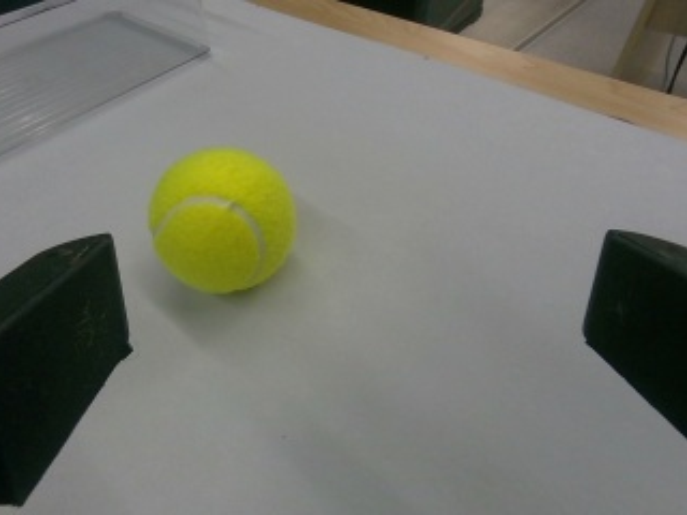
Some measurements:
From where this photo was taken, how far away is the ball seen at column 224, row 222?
Close to 18.4 cm.

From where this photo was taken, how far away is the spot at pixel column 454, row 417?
Close to 18.9 cm.

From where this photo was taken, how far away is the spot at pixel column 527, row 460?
Close to 17.9 cm.

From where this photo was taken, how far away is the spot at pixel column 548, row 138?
Close to 30.8 cm.

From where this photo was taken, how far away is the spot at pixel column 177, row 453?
Close to 17.6 cm.

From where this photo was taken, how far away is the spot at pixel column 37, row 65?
Close to 39.3 cm.

